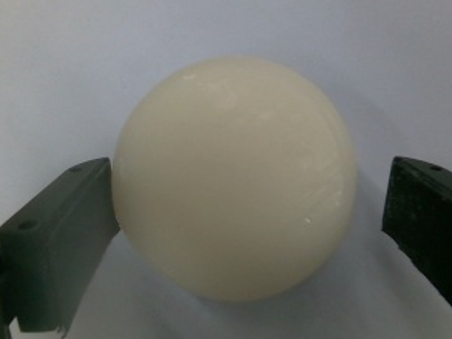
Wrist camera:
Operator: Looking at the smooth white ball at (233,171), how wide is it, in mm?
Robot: 65 millimeters
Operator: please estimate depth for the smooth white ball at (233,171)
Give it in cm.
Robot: 8.6 centimeters
